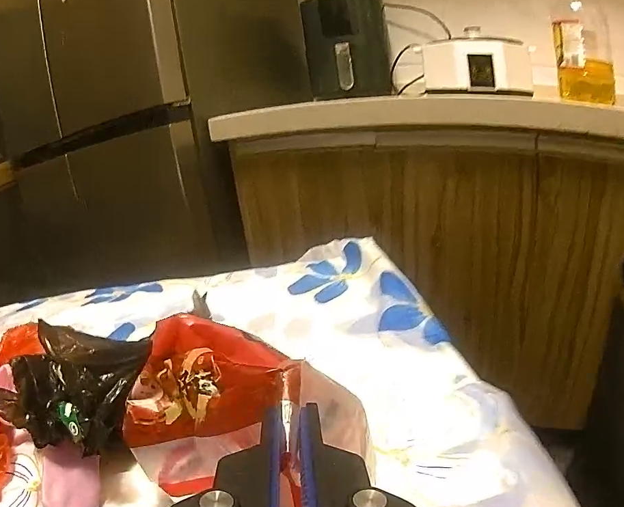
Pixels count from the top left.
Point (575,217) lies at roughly 64.4 cm from the camera.
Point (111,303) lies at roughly 40.0 cm from the camera.
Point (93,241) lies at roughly 97.6 cm from the camera.
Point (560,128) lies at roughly 59.2 cm from the camera.
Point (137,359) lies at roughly 18.3 cm from the camera.
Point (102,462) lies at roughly 17.9 cm from the camera.
